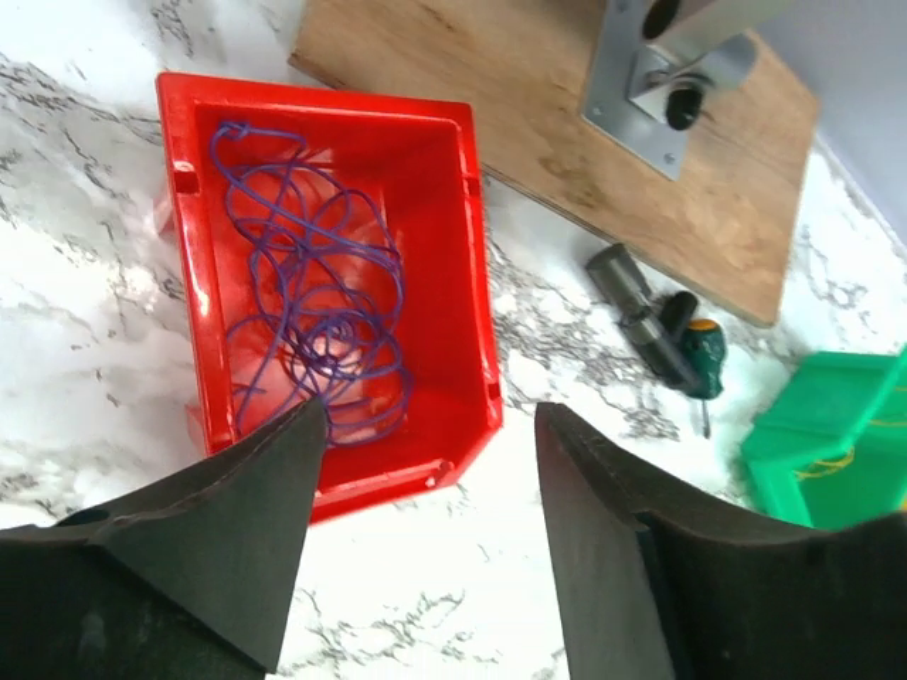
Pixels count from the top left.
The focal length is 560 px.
- How wide must the gripper open to fit around the red bin? Tell me briefly.
- 11.7 cm, roughly.
- How long does the red bin measure from end to end? Tell me briefly.
- 17.7 cm.
